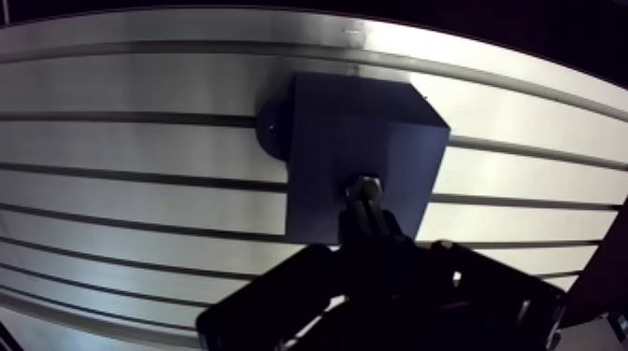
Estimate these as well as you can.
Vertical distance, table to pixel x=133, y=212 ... 0.0cm
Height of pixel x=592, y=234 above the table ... 0.0cm
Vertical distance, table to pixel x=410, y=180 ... 7.0cm
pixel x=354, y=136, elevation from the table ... 7.0cm
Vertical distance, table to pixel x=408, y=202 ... 7.1cm
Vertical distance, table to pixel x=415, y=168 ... 7.0cm
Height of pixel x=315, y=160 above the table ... 7.1cm
